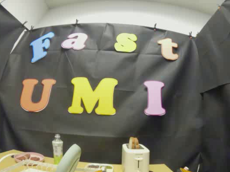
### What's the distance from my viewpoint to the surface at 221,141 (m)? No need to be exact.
0.64

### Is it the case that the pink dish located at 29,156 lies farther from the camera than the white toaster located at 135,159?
Yes

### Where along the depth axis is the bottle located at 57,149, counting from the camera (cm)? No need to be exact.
64

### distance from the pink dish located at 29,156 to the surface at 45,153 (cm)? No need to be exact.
18

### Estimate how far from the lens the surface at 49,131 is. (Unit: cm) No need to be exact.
91

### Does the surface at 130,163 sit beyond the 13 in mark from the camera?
Yes

